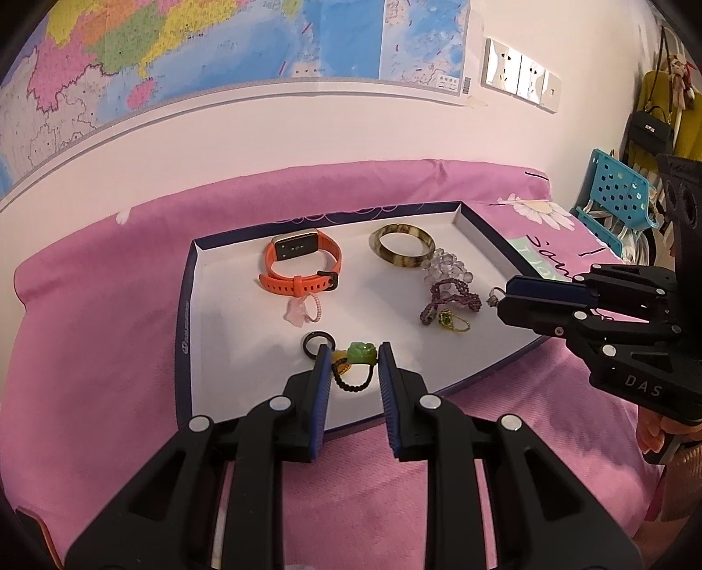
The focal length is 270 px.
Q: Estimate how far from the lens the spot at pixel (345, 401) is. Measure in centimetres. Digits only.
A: 15.8
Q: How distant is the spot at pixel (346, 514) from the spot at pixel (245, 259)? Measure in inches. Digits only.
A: 8.8
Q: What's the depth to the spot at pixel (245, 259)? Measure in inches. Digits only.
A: 9.5
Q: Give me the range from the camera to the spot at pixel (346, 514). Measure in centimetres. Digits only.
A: 10.7
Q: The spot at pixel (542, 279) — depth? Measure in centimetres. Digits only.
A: 13.2
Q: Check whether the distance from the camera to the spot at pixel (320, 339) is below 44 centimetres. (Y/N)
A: Y
